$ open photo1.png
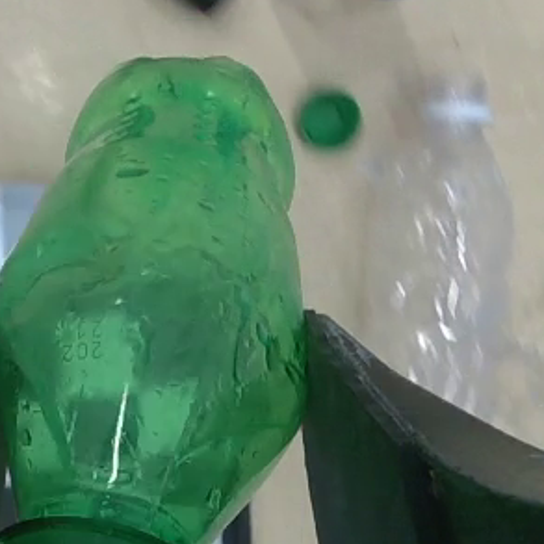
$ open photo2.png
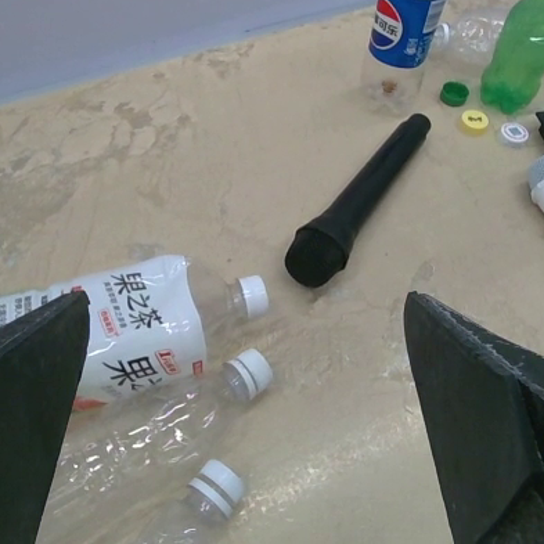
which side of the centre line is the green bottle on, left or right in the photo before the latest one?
Left.
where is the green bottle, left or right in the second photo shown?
Right.
